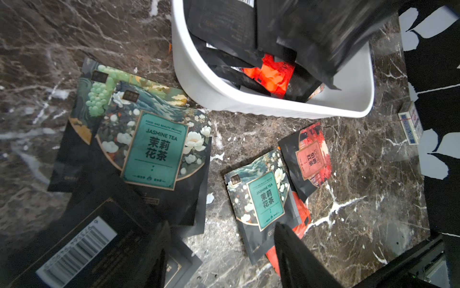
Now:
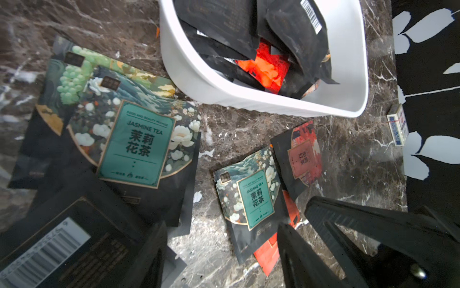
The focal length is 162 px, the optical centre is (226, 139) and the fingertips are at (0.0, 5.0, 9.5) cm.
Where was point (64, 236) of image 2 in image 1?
[95, 233]
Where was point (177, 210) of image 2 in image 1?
[192, 210]
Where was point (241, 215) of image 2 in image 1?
[252, 216]
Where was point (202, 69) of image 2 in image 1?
[211, 78]
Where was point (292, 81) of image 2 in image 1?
[297, 84]
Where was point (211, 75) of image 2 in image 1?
[219, 83]
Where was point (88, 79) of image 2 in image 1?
[111, 94]
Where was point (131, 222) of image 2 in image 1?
[151, 221]
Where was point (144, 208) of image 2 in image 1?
[162, 208]
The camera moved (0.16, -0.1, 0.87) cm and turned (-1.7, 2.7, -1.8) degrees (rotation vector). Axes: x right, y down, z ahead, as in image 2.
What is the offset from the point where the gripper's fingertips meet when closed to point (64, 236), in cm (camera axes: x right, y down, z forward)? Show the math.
Match in image 1: (95, 233)
Lens distortion: small
With the camera's turn undone = (95, 233) rotated by (1.7, -2.7, 1.8) degrees = (81, 226)
Parallax in x = 81 - 64 = 17 px
Pixels from centre = 81 - 226 = -145 px
Depth = (focal length · move right - pixels from centre · move ahead) / parallax = (162 · 0.16 - (-145) · 0.87) / 17 = (25.92 - (-126.15)) / 17 = 152.07 / 17 = 8.9 cm
Right of the camera ≈ -9.0 cm
Down from the camera ≈ 5.0 cm
Offset = (right, down, depth) - fingertips = (-9.0, 5.0, 8.9) - (0.0, 5.0, 9.5) = (-9.0, 0.0, -0.6) cm
Between the fingers? no
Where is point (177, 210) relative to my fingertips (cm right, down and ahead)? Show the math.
Match in image 1: (192, 210)
Lens distortion: small
With the camera's turn undone = (192, 210) rotated by (1.7, -2.7, 1.8) degrees = (182, 204)
Parallax in y = 204 - 210 = -6 px, too small to triangulate
Estimated depth ≈ 12.0 cm
Right of the camera ≈ -3.6 cm
Down from the camera ≈ 4.9 cm
Offset = (right, down, depth) - fingertips = (-3.6, 4.9, 12.0) - (0.0, 5.0, 9.5) = (-3.6, -0.1, 2.5) cm
Between the fingers? no
